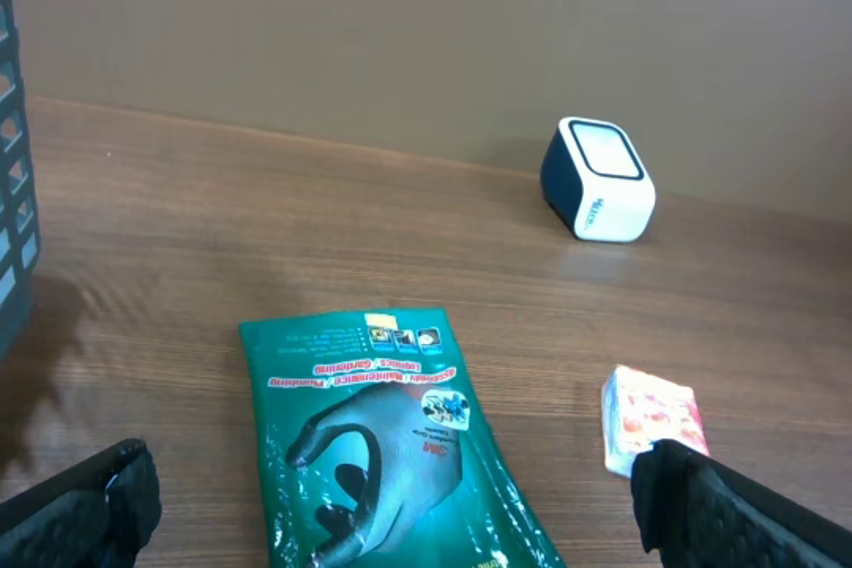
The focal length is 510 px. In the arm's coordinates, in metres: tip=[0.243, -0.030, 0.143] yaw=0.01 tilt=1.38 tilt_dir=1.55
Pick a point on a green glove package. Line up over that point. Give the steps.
Green glove package: at (390, 491)
Where the gripper would land: below the image
Offset right in the image ≈ 0.022 m
Offset up in the image ≈ 0.081 m
Image right, in the arm's axes = (cos(yaw), sin(yaw)) = (cos(0.01), sin(0.01)) = (1.000, 0.010)
Image up, in the arm's axes = (-sin(yaw), cos(yaw)) = (-0.010, 1.000)
Move = offset right * image right + offset up * image up = 0.022 * (1.000, 0.010) + 0.081 * (-0.010, 1.000) = (0.021, 0.081) m
Goal = tip + move = (0.243, -0.030) + (0.021, 0.081) = (0.264, 0.051) m
Length of the move = sqrt(0.021^2 + 0.081^2) = 0.084 m
Lined up to begin with (within 0.02 m)? 0.084 >= 0.02, so no
